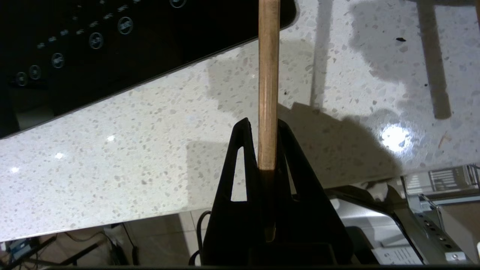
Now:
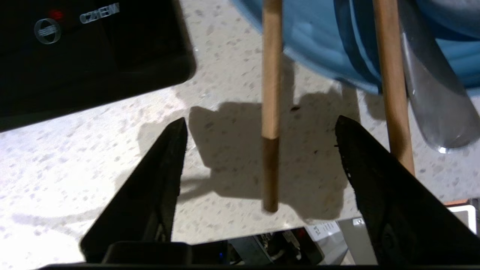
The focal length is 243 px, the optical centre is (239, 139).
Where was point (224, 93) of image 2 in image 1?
[325, 34]
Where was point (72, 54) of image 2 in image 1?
[193, 15]
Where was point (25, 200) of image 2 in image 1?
[140, 149]
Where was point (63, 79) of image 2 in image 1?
[184, 36]
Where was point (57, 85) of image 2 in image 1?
[179, 42]
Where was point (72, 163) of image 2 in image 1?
[182, 113]
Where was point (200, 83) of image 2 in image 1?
[302, 27]
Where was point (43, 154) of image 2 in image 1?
[159, 106]
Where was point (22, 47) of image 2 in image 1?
[157, 15]
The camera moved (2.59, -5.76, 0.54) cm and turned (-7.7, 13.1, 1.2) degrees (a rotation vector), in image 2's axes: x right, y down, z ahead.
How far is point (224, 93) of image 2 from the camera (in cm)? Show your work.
Same point in image 1: (325, 34)
Lens distortion: small
Without the rotation = (325, 34) rotated by (7.7, -13.1, -1.2) degrees = (267, -2)
Disparity in y = -2 - 93 = -95 px
Pixels from centre = -2 - 139 = -141 px
Depth = (focal length * move down - pixels from centre * move ahead) / disparity = (243 * (-5.76) - (-141) * 0.54) / (-95) = (-1399.68 - (-76.14)) / (-95) = -1323.54 / (-95) = 13.9 cm
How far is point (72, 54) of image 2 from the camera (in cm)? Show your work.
Same point in image 1: (193, 15)
Lens distortion: small
Without the rotation = (193, 15) rotated by (7.7, -13.1, -1.2) degrees = (121, -40)
Disparity in y = -40 - 54 = -94 px
Pixels from centre = -40 - 139 = -179 px
Depth = (focal length * move down - pixels from centre * move ahead) / disparity = (243 * (-5.76) - (-179) * 0.54) / (-94) = (-1399.68 - (-96.66)) / (-94) = -1303.02 / (-94) = 13.9 cm
